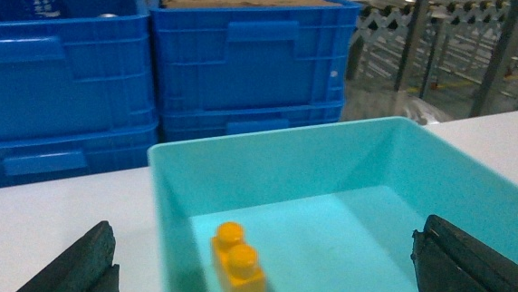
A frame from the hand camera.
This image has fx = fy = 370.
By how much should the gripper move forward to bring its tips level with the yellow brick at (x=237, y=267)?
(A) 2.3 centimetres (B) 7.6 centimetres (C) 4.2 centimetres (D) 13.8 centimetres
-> D
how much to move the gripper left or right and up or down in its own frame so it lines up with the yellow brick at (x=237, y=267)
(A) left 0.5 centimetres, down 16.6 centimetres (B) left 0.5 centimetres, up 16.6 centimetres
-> A
